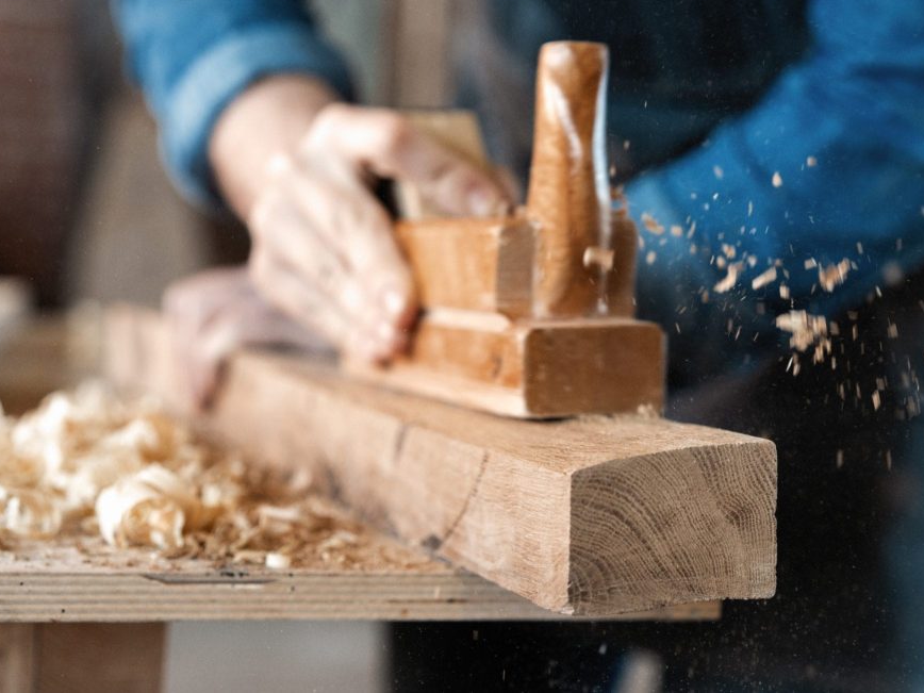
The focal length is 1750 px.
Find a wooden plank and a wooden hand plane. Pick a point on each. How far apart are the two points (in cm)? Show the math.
Wooden plank: at (517, 484), depth ≈ 76.0 cm
Wooden hand plane: at (534, 274), depth ≈ 85.9 cm
Gap across the image ≈ 9.5 cm
Depth gap = 85.9 - 76.0 = 9.9 cm
Straight-line distance = √(gap across the image² + depth gap²) = √(9.5² + 9.9²) = 13.7 cm
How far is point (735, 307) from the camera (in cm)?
79.7
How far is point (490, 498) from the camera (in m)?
0.78
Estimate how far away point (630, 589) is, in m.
0.74
